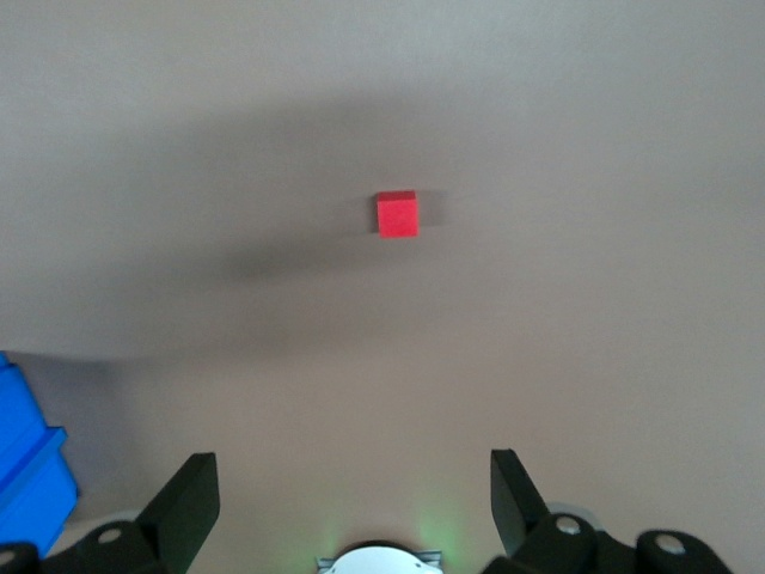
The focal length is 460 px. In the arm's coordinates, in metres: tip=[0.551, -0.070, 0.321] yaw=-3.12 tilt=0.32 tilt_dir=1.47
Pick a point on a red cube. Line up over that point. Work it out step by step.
Red cube: at (397, 218)
Spot straight below the gripper: (382, 221)
Offset right in the picture ≈ 0.015 m
Offset up in the picture ≈ 0.003 m
Picture right, in the arm's axes = (cos(yaw), sin(yaw)) = (cos(-3.12), sin(-3.12)) = (-1.000, -0.022)
Picture up, in the arm's axes = (-sin(yaw), cos(yaw)) = (0.022, -1.000)
Move = offset right · picture right + offset up · picture up = 0.015 · (-1.000, -0.022) + 0.003 · (0.022, -1.000) = (-0.015, -0.003) m
Target = tip + move = (0.551, -0.070) + (-0.015, -0.003) = (0.536, -0.073) m
Distance to move = √((-0.015)² + (-0.003)²) = 0.015 m
Already lined up (within 0.02 m)? 0.015 < 0.02, so yes
